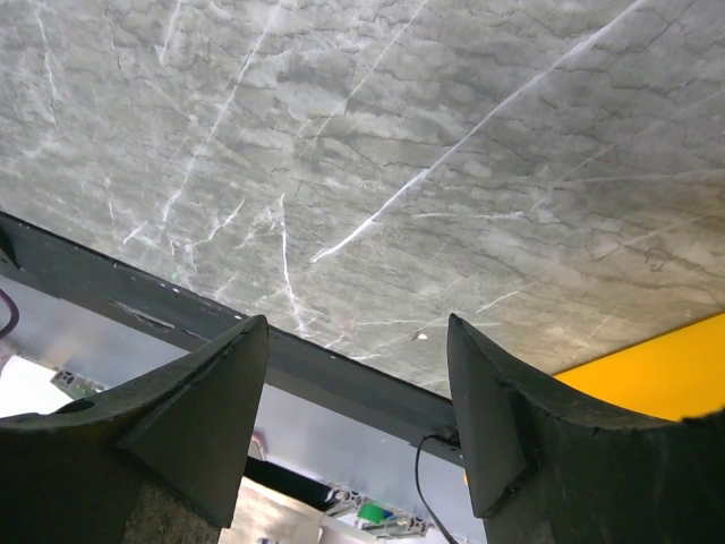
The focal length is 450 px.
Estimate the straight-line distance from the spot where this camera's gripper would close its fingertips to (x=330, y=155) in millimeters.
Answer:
75

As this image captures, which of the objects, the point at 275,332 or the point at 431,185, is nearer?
the point at 431,185

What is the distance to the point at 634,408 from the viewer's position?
0.182m

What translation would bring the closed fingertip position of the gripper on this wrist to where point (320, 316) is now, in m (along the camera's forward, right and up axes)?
(0.149, -0.029, -0.013)

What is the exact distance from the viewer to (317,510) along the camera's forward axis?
0.949 m

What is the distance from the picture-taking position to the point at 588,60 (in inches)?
4.89

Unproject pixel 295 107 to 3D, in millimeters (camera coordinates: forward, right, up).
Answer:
(171, -29, 63)

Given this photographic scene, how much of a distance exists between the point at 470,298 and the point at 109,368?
0.594 metres

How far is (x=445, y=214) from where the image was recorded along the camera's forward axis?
18.8 cm

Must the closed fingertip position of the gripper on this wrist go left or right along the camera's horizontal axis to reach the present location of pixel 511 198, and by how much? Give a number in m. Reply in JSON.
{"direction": "right", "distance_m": 0.059}

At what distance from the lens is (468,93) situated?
0.143m

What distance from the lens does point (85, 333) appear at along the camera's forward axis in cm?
51.9

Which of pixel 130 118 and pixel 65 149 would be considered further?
pixel 65 149

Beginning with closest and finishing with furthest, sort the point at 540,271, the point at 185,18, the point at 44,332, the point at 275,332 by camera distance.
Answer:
1. the point at 185,18
2. the point at 540,271
3. the point at 275,332
4. the point at 44,332

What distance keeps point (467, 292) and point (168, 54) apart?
0.551 feet

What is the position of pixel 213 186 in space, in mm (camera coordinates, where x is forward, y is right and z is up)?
(226, -80, 42)

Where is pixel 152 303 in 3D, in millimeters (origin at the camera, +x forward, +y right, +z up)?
(370, -183, -28)

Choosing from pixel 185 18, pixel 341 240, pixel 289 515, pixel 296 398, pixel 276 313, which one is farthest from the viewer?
pixel 289 515

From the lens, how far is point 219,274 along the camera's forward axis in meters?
0.299

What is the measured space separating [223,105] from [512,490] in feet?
0.562

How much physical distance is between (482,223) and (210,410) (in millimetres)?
130

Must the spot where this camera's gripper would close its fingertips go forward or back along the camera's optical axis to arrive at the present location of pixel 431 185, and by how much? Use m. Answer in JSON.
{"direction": "forward", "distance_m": 0.029}

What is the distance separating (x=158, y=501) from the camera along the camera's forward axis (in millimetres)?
75

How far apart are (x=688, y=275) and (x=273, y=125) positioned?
174mm

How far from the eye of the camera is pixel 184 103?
0.617 feet

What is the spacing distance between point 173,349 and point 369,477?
1.131ft

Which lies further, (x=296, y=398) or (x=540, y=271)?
(x=296, y=398)
